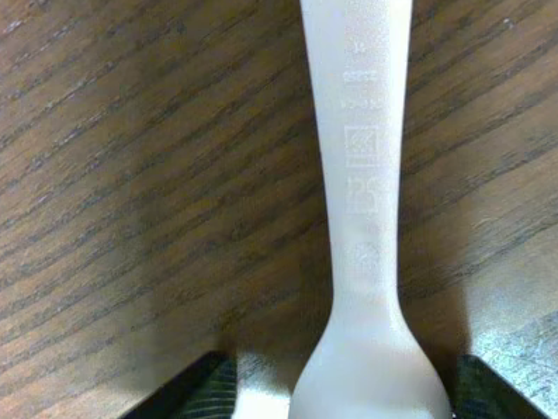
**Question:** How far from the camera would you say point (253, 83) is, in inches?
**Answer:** around 3.3 inches

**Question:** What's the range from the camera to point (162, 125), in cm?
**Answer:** around 8.8 centimeters

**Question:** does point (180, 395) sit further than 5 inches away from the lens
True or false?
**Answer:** false

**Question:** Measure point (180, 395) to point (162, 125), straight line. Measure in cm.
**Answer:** around 4.8 centimeters

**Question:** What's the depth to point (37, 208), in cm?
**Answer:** around 9.6 centimeters

